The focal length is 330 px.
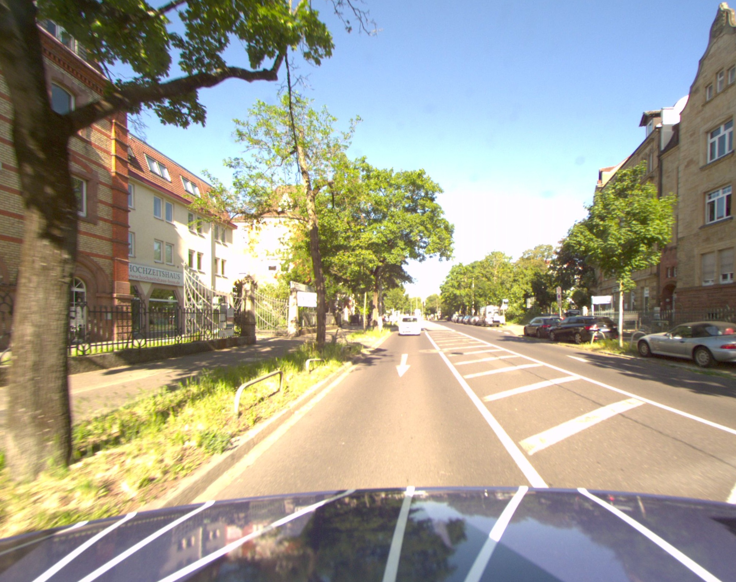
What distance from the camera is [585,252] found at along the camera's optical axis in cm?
1330

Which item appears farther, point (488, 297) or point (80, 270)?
point (488, 297)

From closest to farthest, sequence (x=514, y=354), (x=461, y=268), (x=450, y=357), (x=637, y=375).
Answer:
(x=637, y=375), (x=450, y=357), (x=514, y=354), (x=461, y=268)

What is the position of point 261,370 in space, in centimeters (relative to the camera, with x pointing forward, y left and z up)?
(852, 254, -199)

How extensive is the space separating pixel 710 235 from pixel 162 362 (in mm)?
26743

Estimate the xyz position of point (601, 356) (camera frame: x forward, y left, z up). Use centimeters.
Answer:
(1317, -1027, -283)

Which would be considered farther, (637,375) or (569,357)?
(569,357)

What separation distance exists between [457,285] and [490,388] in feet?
215

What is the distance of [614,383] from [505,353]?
22.2 feet

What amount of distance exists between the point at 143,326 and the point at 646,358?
1584 centimetres

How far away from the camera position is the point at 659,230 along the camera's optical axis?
11.7 meters

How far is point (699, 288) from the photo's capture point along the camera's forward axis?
688 inches

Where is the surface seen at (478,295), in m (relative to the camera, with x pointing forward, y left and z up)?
(55.41, -19.27, -0.81)

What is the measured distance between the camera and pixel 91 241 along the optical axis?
15.2m

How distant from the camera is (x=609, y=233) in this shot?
38.8ft

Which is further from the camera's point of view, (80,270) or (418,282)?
(418,282)

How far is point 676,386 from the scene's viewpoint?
750cm

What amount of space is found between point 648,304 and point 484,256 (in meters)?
41.2

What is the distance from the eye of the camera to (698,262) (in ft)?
58.0

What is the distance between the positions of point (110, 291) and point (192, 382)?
11.1 meters

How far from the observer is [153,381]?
763 cm

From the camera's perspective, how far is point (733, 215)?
1573 centimetres

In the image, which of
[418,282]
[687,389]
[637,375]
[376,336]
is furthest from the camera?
[418,282]
